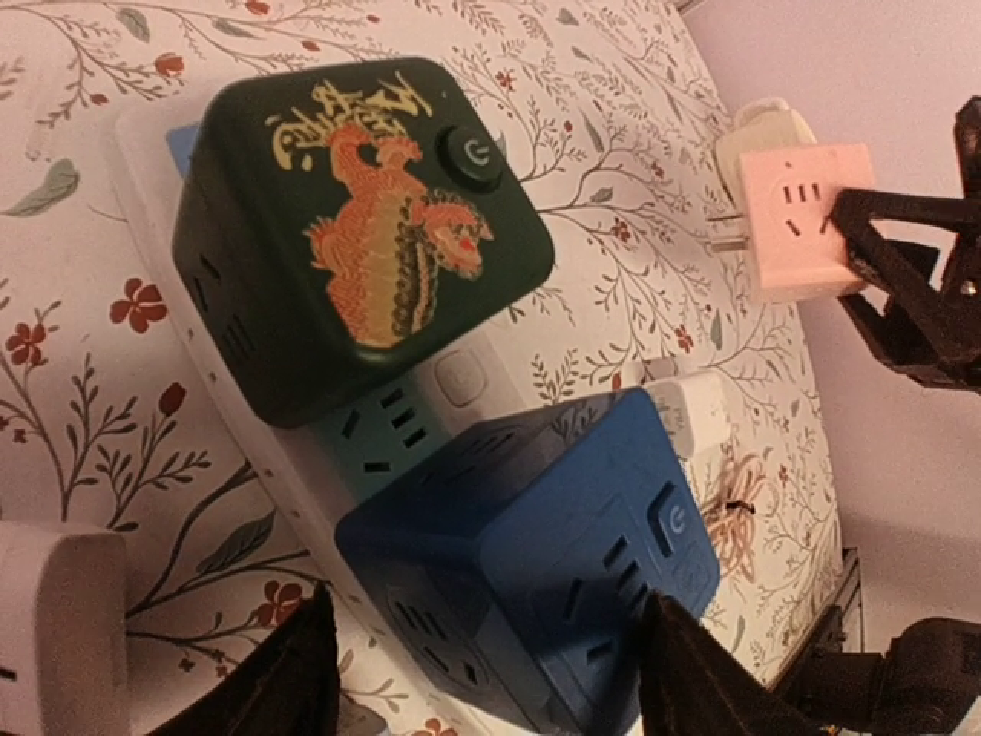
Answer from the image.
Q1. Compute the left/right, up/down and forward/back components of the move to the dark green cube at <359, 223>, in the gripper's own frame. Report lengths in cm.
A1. 2.0 cm left, 7.3 cm up and 1.5 cm forward

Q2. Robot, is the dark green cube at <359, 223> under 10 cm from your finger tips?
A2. yes

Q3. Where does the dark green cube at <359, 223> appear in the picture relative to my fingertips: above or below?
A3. above

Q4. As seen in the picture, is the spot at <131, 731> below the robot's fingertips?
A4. yes

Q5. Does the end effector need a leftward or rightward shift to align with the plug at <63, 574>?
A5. left

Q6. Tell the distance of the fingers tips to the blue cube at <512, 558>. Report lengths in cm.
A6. about 2.5 cm

